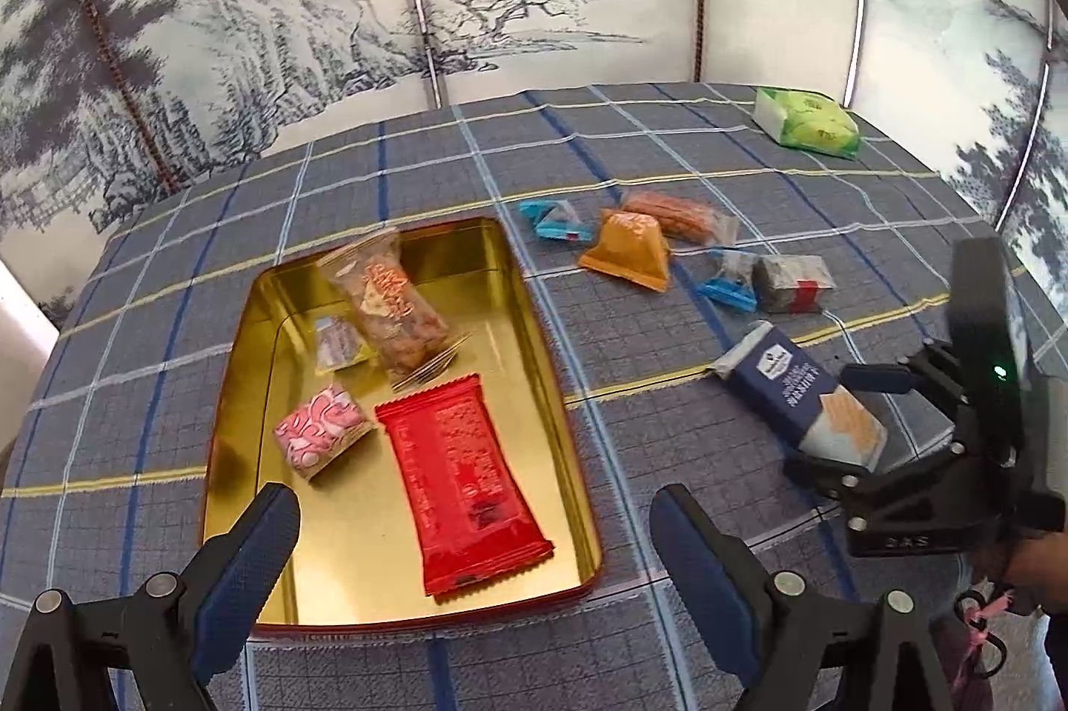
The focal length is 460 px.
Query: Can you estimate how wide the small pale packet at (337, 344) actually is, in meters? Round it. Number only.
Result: 0.03
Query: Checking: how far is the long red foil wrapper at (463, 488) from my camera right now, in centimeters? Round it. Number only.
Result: 21
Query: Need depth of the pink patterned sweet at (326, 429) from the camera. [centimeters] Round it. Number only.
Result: 23
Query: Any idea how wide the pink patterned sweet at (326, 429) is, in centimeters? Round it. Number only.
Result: 3
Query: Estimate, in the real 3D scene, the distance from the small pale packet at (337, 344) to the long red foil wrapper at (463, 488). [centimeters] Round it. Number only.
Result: 12
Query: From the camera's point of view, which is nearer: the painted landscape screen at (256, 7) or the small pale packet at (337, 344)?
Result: small pale packet
